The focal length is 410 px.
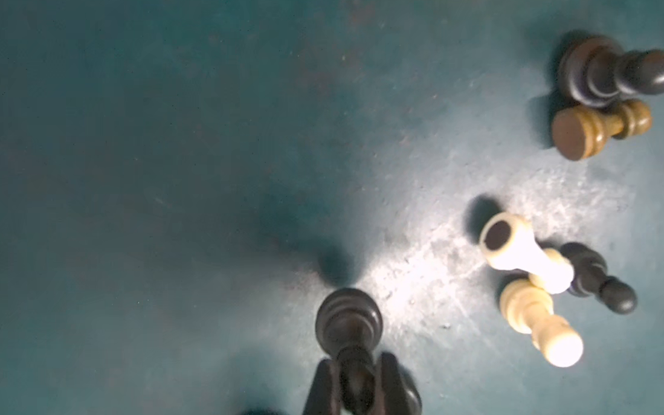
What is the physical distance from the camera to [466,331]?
0.471 feet

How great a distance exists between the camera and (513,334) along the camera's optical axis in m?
0.14

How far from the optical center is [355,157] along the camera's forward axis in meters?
0.13

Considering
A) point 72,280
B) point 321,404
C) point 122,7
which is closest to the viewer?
point 321,404

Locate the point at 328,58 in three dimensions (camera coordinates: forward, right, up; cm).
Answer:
(12.0, -0.1, 4.3)

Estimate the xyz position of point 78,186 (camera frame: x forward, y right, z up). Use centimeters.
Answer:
(12.9, -7.7, 0.7)

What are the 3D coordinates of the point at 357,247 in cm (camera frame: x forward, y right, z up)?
(13.5, 0.9, -1.2)

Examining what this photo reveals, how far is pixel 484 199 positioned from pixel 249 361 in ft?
0.31

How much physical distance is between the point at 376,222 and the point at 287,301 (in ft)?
0.12

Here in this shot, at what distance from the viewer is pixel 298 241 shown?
13.4 cm

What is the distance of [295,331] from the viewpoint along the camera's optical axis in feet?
0.47

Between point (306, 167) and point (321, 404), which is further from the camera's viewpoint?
point (306, 167)

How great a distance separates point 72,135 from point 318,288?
88 millimetres

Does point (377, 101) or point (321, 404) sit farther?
point (377, 101)

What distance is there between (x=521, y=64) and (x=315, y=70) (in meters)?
0.07

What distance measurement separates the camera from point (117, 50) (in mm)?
119

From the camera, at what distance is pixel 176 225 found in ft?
0.43

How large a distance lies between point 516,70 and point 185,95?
102 mm

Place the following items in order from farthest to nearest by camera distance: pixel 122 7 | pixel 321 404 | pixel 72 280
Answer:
pixel 72 280 → pixel 122 7 → pixel 321 404

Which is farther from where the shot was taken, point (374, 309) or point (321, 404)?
point (374, 309)

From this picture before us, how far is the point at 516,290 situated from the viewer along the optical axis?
13.5cm

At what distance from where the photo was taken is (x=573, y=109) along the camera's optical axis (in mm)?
116
